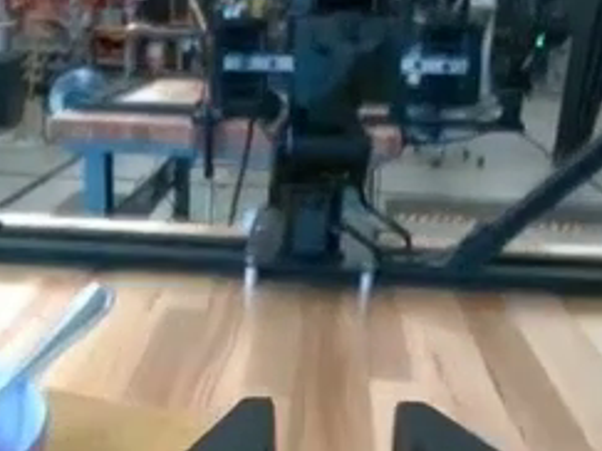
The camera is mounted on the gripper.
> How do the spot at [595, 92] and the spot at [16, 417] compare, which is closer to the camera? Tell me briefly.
The spot at [16, 417], I think.
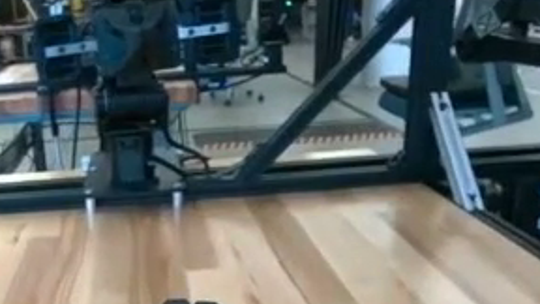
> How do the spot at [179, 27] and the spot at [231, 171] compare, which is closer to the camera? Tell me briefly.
The spot at [179, 27], I think.
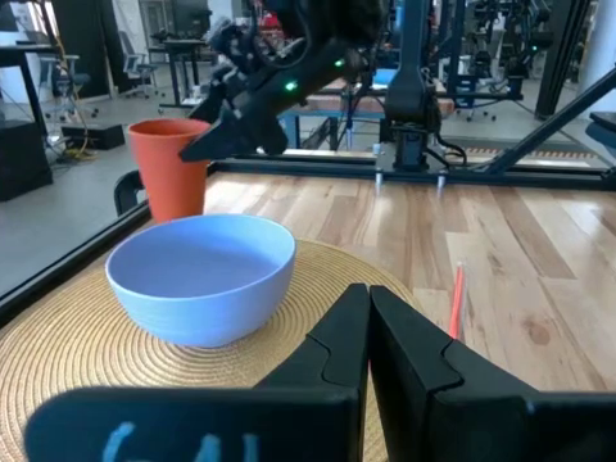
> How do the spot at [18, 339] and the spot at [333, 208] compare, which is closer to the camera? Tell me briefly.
The spot at [18, 339], I think.
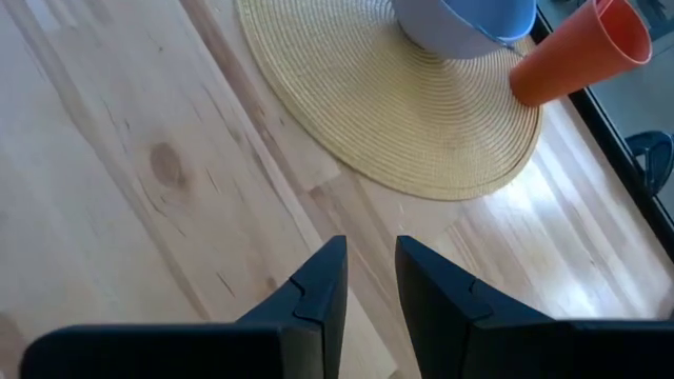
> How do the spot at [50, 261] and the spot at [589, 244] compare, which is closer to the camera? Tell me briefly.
The spot at [50, 261], I think.
